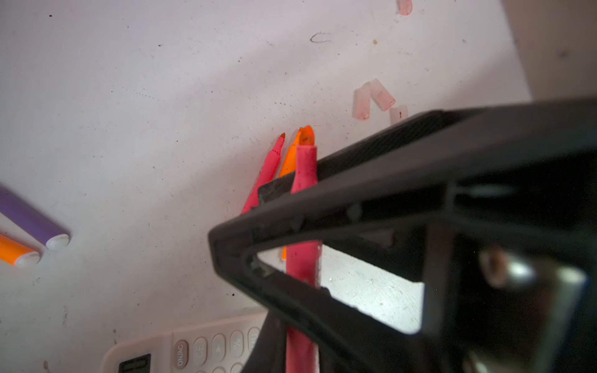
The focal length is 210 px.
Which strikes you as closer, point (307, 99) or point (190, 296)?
point (190, 296)

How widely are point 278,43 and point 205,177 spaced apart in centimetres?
19.3

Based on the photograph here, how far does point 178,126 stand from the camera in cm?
24.3

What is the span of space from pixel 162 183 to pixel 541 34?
53.8 cm

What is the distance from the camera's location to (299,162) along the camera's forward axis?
0.076 metres

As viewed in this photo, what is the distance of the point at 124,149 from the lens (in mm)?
233

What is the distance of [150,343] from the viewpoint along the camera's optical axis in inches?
6.25

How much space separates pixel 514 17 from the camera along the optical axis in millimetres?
307

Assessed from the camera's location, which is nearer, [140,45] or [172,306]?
[172,306]

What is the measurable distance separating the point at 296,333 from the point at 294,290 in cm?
2.1

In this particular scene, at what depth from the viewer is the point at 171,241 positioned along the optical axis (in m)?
0.208

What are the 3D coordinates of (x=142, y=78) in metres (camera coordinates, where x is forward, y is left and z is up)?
(0.260, 0.198, 0.122)

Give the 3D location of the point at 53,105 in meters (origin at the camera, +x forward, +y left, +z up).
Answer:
(0.246, 0.291, 0.085)

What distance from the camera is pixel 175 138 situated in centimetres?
23.9

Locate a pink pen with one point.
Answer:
(305, 165)

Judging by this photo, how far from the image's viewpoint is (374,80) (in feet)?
0.880

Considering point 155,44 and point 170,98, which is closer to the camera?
point 170,98

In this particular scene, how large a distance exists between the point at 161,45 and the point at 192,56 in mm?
45
